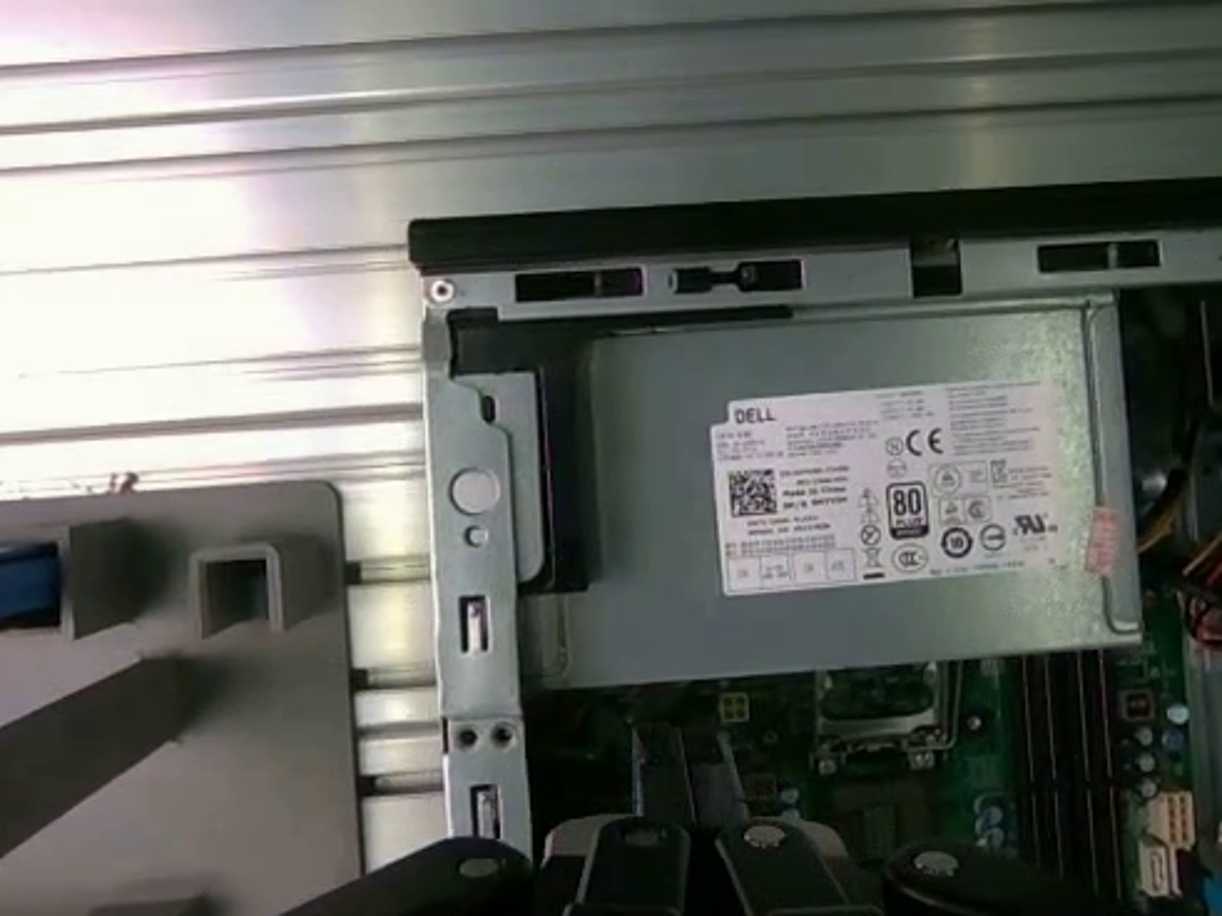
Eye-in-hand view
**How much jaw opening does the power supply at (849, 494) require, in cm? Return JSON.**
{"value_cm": 7.8}

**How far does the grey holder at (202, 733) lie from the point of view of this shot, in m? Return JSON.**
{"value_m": 0.361}

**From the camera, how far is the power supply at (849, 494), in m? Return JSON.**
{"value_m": 0.217}

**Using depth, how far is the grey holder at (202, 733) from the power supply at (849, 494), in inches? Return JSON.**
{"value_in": 10.7}

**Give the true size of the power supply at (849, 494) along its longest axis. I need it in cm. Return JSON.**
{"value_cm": 12.1}

